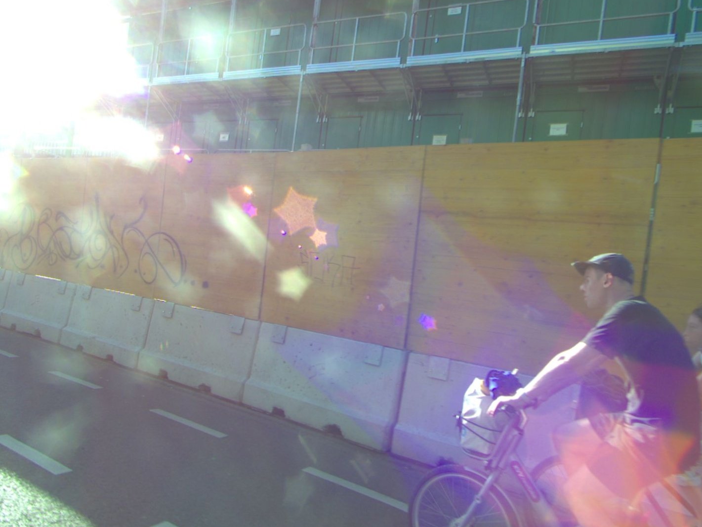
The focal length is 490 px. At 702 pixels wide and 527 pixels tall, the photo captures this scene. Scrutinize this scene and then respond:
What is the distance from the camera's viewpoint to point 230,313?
6237mm

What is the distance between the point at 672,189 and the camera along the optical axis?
3.92 metres

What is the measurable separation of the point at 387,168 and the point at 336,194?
0.67 m

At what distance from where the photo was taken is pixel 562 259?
4293 millimetres

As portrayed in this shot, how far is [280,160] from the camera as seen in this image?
5.99m

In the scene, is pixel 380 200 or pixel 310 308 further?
pixel 310 308

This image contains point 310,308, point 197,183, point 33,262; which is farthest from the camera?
point 33,262

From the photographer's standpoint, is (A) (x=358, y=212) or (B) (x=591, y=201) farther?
(A) (x=358, y=212)

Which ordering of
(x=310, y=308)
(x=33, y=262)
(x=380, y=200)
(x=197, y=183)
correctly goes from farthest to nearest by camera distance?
(x=33, y=262), (x=197, y=183), (x=310, y=308), (x=380, y=200)

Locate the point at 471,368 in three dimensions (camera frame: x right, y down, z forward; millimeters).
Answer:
(1134, 958, 4577)

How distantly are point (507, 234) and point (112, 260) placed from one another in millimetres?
5988

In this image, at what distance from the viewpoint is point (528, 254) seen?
4.44 metres

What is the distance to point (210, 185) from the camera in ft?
21.5

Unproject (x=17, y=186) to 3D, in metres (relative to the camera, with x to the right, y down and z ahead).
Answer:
(-6.20, -1.36, 9.10)

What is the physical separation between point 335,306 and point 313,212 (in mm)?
1080

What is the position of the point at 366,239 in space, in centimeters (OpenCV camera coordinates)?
(17, -25, 527)

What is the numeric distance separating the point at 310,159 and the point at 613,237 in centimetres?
328

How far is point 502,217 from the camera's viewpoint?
4.56m

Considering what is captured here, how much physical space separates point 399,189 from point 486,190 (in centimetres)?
89

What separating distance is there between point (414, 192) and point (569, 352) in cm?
205

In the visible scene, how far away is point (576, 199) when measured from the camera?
4250mm

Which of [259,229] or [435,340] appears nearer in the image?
[435,340]

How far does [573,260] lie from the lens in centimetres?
424
